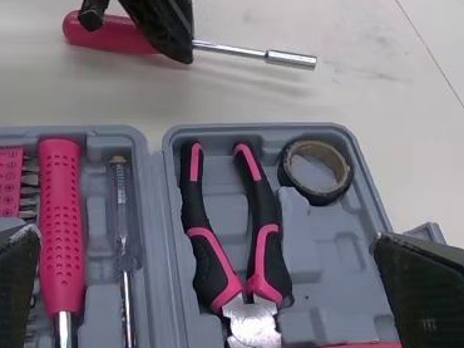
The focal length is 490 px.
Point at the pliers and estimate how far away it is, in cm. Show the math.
Pixel: (253, 337)
Endpoints: (194, 289), (288, 272)
Span in pixels = √((288 - 194)² + (289 - 272)²) = 96 px
Actual span ≈ 4.8 cm
Distance = focal length · actual span / span in pixels = 490 · 4.8 / 96 = 24.5 cm
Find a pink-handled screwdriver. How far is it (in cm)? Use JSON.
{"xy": [119, 37], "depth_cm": 33.6}
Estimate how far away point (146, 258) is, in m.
0.241
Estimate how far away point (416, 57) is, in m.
0.381
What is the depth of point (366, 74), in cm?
36.2
